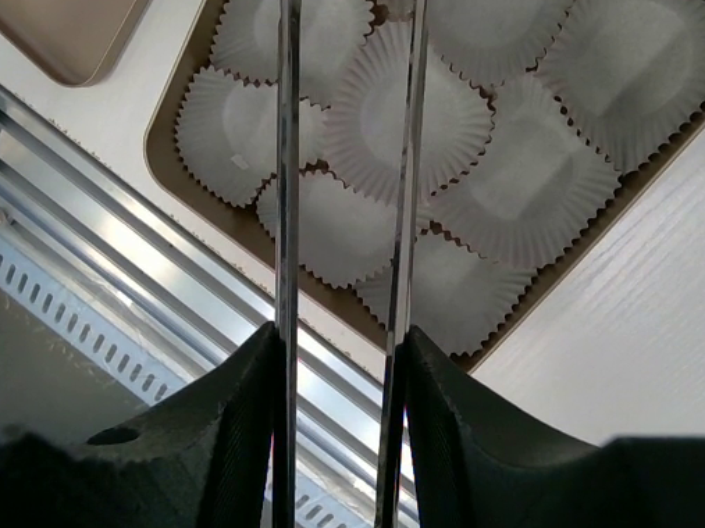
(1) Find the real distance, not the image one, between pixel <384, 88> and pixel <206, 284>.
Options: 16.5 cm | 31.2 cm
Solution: 16.5 cm
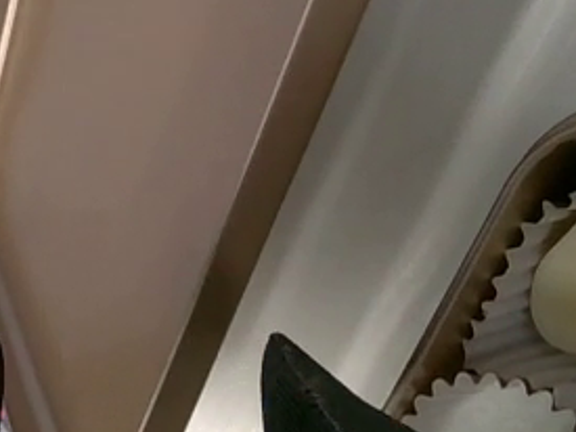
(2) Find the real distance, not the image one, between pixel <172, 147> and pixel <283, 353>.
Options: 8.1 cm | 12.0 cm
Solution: 8.1 cm
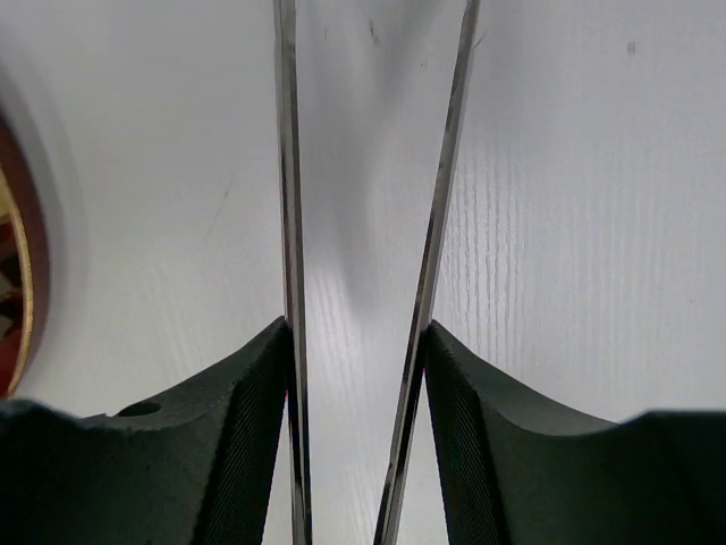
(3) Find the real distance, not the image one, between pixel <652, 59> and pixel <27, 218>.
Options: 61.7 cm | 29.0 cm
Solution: 29.0 cm
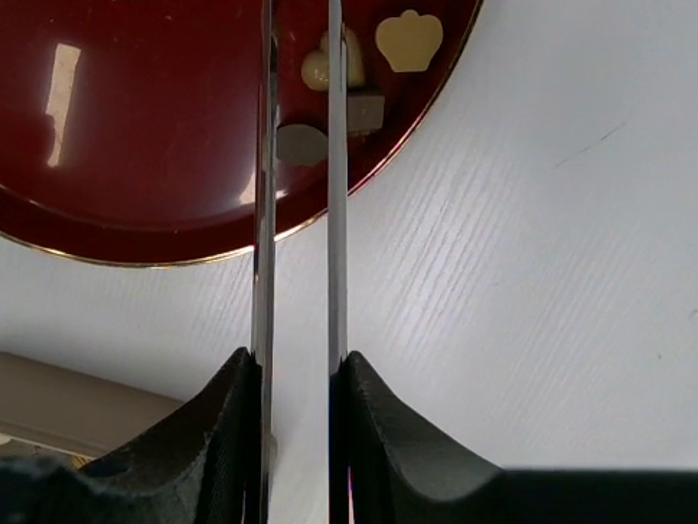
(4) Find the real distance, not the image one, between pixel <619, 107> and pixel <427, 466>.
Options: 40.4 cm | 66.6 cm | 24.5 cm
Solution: 24.5 cm
